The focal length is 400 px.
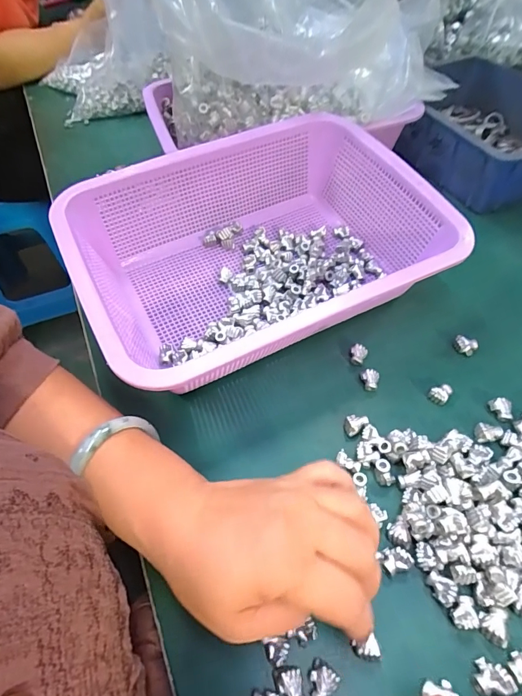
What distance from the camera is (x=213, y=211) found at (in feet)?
1.405

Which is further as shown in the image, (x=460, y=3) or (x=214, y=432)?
(x=460, y=3)

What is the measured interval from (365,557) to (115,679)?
0.122m

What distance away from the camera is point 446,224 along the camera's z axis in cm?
34.3

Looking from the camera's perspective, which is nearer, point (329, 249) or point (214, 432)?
point (214, 432)

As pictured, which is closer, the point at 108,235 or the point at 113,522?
the point at 113,522

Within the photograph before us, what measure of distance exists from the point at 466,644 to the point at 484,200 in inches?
16.85

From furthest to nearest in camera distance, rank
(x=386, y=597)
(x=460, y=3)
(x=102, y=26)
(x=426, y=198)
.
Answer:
(x=460, y=3) → (x=102, y=26) → (x=426, y=198) → (x=386, y=597)

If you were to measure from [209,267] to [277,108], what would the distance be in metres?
0.179

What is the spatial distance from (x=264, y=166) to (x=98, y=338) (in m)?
0.274

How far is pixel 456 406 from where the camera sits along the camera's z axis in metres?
0.321

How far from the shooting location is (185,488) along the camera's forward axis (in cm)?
22.0

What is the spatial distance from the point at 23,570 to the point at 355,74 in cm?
48.8

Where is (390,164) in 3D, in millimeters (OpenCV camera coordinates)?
(118, -167, 371)

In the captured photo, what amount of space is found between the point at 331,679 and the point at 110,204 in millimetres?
382

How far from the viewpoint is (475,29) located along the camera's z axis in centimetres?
65.9

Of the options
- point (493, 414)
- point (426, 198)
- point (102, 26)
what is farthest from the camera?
point (102, 26)

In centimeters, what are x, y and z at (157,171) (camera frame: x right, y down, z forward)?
(-9.5, -16.2, 36.7)

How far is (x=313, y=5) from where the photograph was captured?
49.8cm

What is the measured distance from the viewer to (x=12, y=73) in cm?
71.7

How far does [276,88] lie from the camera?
0.402 meters

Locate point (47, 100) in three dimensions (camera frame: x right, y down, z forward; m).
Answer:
(-0.378, -0.437, 0.704)

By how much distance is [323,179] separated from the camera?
447mm
